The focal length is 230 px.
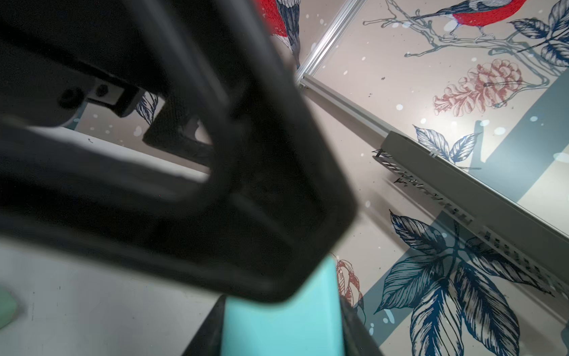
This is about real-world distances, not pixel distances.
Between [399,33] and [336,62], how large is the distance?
18.5cm

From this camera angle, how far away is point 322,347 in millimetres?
72

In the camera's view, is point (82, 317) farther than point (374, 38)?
No

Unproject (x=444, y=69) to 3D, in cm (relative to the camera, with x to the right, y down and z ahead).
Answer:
(40.3, -25.6, 57.4)

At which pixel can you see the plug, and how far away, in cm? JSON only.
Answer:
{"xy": [282, 328], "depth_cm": 7.5}

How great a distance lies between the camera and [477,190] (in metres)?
0.348

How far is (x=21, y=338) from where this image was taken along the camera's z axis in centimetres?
19.1

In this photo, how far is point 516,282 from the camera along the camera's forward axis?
426 millimetres

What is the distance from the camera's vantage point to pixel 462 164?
511 millimetres

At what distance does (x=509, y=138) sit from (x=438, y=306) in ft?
1.181

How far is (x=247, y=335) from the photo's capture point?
0.074 metres

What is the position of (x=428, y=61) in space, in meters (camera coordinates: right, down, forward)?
(0.377, -0.284, 0.597)

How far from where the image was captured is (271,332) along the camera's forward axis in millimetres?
74

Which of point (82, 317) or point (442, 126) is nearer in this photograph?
point (82, 317)

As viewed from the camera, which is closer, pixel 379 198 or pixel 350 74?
pixel 379 198

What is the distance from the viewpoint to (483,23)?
551 mm

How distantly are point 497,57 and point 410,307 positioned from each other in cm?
56.7

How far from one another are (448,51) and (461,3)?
0.126 m
